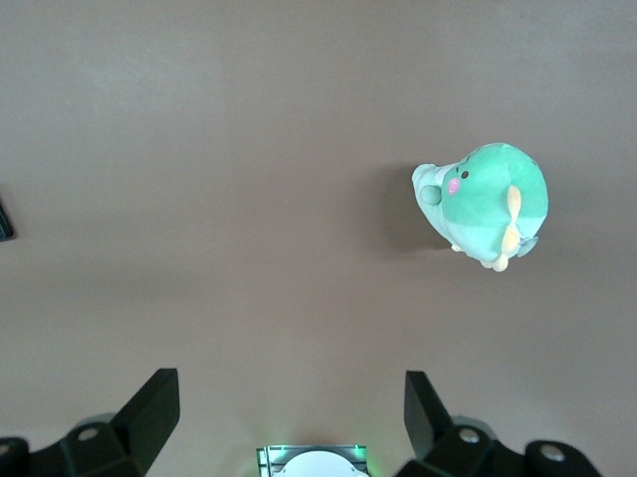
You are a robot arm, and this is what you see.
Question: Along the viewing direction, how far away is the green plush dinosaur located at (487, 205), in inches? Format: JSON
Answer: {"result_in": 15.0}

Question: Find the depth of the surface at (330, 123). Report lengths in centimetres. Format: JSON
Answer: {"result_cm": 52.7}

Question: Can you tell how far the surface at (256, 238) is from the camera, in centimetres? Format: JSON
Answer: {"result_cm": 57.9}

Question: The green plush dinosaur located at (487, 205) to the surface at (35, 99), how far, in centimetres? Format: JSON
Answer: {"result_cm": 59.7}

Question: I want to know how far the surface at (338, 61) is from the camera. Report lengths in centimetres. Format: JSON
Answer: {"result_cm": 50.3}

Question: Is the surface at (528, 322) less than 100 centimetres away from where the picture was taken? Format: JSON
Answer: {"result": true}

